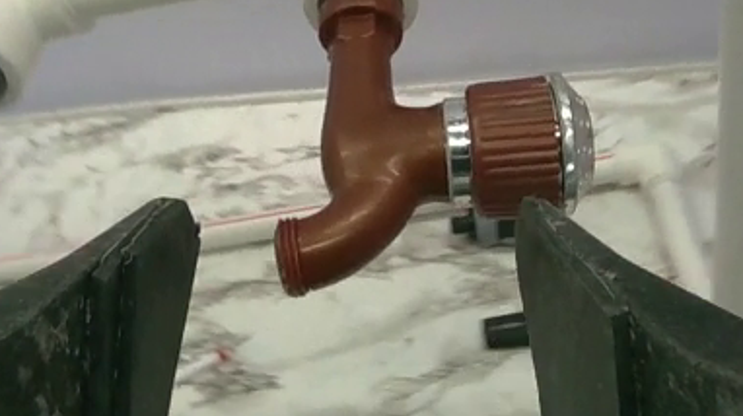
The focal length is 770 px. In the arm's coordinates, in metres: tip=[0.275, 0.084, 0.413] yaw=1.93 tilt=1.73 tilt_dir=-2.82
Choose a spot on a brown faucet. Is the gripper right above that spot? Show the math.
Brown faucet: pixel (516, 146)
Where the gripper would land: below the picture
Error right in the picture ~ 0.034 m
Error up in the picture ~ 0.036 m
Picture right, in the arm's axes = (cos(yaw), sin(yaw)) = (cos(1.93), sin(1.93)) = (-0.352, 0.936)
Picture up, in the arm's axes = (-sin(yaw), cos(yaw)) = (-0.936, -0.352)
Move = error right * picture right + error up * picture up = 0.034 * (-0.352, 0.936) + 0.036 * (-0.936, -0.352) = (-0.046, 0.019) m
Goal = tip + move = (0.275, 0.084) + (-0.046, 0.019) = (0.229, 0.103) m
Length of the move = sqrt((-0.046)**2 + 0.019**2) = 0.050 m
Lined up (within 0.02 m)? 0.050 >= 0.02, so no
